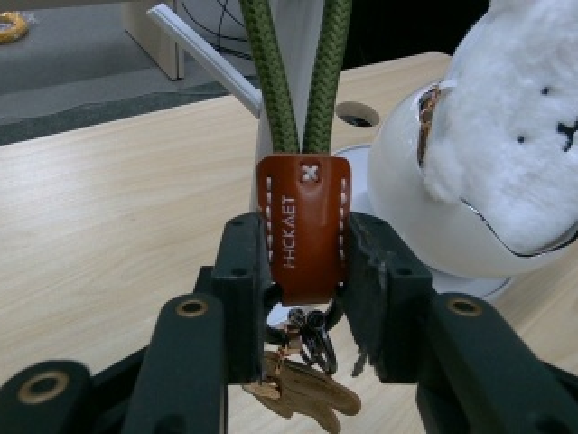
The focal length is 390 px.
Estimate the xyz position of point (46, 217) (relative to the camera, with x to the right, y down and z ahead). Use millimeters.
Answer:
(-169, 1, 263)

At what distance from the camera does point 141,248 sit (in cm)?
25.9

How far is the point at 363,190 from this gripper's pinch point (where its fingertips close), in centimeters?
20.7

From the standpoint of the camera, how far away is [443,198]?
20.0 cm

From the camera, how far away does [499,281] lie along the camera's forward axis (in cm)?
27.3

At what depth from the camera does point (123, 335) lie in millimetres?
217

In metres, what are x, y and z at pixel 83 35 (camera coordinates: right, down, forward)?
(-0.912, -0.808, 1.683)

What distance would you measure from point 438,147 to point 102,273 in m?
0.209

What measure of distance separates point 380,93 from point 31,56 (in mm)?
1614

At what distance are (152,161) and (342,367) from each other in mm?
216

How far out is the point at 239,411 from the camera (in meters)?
0.200

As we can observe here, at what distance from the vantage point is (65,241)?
253 mm

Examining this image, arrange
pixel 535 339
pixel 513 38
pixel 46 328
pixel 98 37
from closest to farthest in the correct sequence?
pixel 513 38
pixel 46 328
pixel 535 339
pixel 98 37

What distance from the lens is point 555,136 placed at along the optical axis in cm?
21.5

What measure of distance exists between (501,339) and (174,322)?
0.170ft

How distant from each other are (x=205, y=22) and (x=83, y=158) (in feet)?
5.464

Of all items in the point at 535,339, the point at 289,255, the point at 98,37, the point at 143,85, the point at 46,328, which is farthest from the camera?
the point at 98,37

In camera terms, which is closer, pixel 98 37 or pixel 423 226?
pixel 423 226

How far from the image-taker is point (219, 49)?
64.49 inches

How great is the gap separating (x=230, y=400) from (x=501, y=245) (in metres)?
0.163

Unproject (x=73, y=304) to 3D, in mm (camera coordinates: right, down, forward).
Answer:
(-128, 52, 225)

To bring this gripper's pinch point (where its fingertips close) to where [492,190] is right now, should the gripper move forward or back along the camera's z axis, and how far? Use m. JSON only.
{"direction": "forward", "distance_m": 0.092}

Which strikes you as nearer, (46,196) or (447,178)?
(447,178)

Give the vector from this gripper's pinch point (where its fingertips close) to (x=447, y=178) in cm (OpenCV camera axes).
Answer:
(7.2, -2.6, 8.3)

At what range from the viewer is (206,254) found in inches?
10.41

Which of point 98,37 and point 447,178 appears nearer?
point 447,178

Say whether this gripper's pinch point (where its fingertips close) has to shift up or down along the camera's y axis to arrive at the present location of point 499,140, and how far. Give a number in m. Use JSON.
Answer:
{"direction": "up", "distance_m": 0.045}
